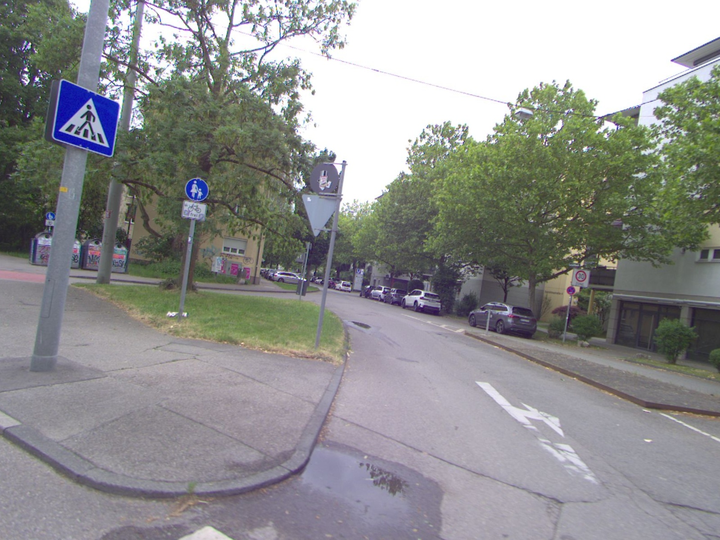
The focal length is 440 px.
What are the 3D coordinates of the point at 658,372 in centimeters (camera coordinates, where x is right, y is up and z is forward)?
(1058, -349, 1545)

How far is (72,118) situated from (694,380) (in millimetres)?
17553

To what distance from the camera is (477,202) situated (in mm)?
22844

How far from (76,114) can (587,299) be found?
3652 centimetres

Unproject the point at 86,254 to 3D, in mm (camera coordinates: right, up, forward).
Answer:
(-14743, 770, 24309)

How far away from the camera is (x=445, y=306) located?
111 feet

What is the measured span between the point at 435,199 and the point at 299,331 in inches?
839

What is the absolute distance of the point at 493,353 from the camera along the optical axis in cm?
1324

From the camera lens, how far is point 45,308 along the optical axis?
9444mm

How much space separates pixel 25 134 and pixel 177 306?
24697 millimetres

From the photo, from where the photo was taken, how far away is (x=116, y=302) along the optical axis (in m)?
11.4

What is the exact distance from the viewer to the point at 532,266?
25.5 meters

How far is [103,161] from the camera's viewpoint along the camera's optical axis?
16.2 ft

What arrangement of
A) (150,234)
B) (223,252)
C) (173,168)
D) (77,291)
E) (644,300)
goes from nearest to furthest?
(173,168) → (77,291) → (644,300) → (150,234) → (223,252)

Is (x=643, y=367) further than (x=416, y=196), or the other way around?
(x=416, y=196)

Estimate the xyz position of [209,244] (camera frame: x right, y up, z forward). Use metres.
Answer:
(-11.95, 1.93, 35.48)

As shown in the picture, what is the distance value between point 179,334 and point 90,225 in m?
32.5

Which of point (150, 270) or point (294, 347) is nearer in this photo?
point (294, 347)

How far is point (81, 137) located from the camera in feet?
15.6

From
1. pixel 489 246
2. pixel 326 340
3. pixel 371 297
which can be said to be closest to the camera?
pixel 326 340

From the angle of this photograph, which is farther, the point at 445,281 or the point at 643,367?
the point at 445,281

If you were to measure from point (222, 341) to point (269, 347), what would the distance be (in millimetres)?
792

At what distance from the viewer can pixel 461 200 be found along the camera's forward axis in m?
25.4
